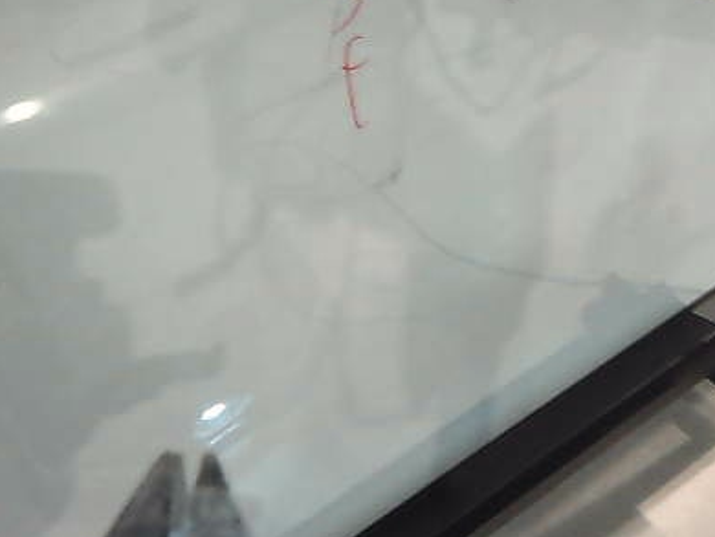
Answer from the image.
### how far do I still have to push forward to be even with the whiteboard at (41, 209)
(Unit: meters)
0.227 meters

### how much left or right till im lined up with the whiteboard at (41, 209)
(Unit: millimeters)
Left: 89 millimeters

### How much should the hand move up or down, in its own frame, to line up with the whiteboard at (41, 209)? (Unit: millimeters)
Down: 110 millimeters

